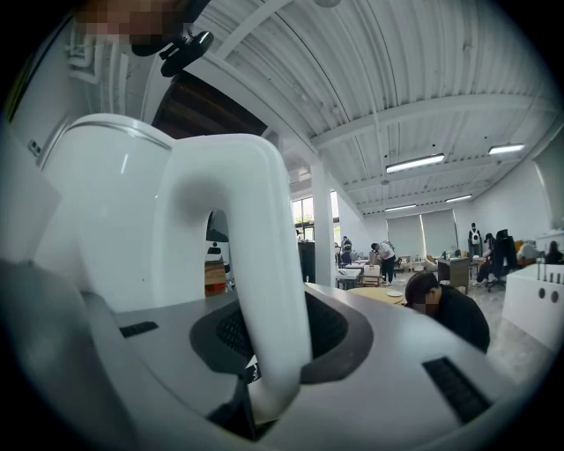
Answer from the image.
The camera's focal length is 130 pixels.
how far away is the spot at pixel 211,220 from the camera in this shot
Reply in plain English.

The camera is separated from the spot at pixel 211,220 by 8.3ft.

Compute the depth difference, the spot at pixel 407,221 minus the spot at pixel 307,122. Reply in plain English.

The range offset of the spot at pixel 407,221 beyond the spot at pixel 307,122 is 7.5ft.

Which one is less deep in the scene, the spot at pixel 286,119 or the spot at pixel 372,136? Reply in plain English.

From the camera's viewpoint, the closer of the spot at pixel 286,119 and the spot at pixel 372,136 is the spot at pixel 286,119.

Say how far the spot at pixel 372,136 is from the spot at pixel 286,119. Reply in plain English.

The direct distance between the spot at pixel 372,136 and the spot at pixel 286,119 works out to 4.9ft.

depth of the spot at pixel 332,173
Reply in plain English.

The estimated depth of the spot at pixel 332,173 from the camera is 9.0ft.

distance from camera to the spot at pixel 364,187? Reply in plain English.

The camera's distance to the spot at pixel 364,187 comes out to 10.3ft.

